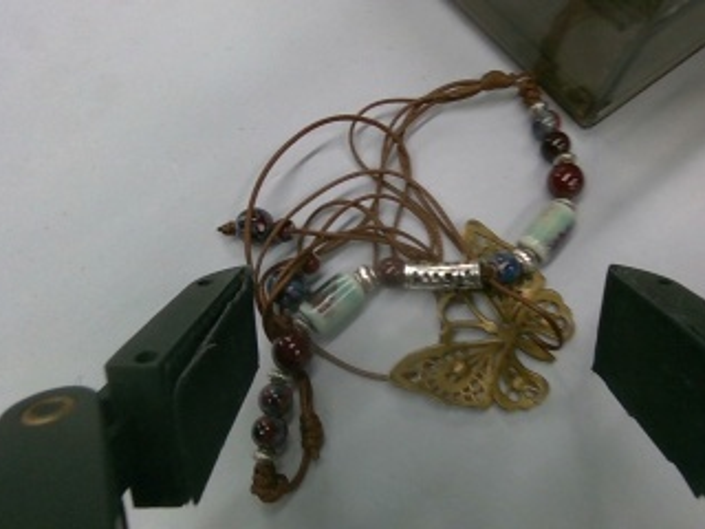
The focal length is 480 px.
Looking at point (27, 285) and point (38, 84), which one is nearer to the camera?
point (27, 285)

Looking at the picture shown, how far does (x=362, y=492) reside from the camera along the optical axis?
4.40 inches

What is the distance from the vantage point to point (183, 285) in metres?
0.131

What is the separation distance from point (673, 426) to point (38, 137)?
0.579 feet

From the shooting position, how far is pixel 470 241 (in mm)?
124

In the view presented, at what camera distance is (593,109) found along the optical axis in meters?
0.126

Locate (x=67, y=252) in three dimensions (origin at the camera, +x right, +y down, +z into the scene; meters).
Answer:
(-0.079, -0.003, 0.137)

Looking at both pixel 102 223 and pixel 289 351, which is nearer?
pixel 289 351

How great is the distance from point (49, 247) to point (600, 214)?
15.4 cm

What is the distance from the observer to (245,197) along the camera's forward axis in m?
0.137

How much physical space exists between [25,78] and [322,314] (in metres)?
0.127

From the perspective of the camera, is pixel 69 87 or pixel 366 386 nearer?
pixel 366 386

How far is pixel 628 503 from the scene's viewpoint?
10.6 centimetres

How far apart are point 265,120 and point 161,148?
0.032 meters

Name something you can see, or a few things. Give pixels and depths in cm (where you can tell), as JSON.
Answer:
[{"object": "silver tube bead", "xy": [441, 274], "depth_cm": 11.6}, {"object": "brass butterfly charm", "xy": [487, 353], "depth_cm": 11.6}, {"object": "beaded bracelet", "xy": [410, 265]}]

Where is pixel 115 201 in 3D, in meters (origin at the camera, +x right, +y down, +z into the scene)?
(-0.068, -0.018, 0.140)

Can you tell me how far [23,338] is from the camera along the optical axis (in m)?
0.130

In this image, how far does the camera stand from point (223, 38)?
156 mm
